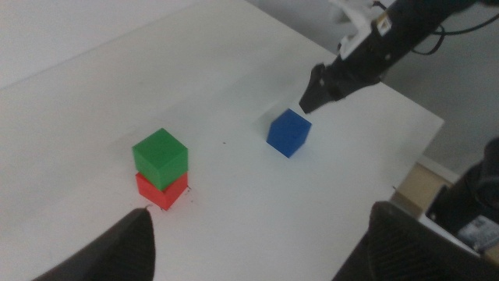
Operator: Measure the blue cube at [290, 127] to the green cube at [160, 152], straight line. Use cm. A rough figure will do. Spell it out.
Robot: twenty-two centimetres
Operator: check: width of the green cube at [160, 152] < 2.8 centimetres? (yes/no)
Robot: no
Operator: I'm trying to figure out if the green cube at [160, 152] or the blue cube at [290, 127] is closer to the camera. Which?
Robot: the green cube
